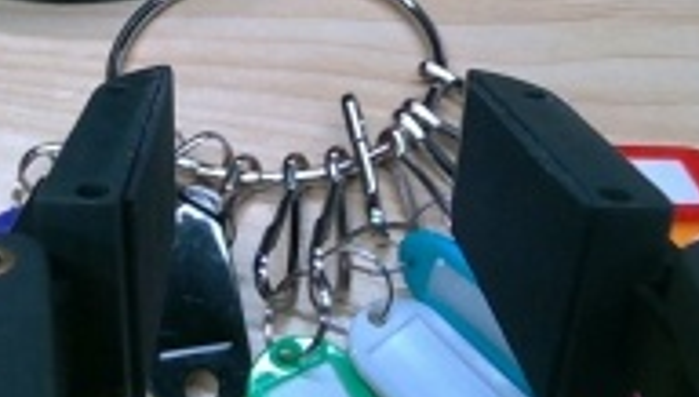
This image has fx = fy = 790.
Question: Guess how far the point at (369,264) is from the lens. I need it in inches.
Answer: Roughly 6.7in from the viewpoint.

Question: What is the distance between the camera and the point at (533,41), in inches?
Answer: The depth is 8.6in.

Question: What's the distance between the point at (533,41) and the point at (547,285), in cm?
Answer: Around 14.5cm, point to point.

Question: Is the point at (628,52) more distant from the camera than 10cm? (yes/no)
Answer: Yes

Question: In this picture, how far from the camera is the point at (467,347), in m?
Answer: Roughly 0.158m.

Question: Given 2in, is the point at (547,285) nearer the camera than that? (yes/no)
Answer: No

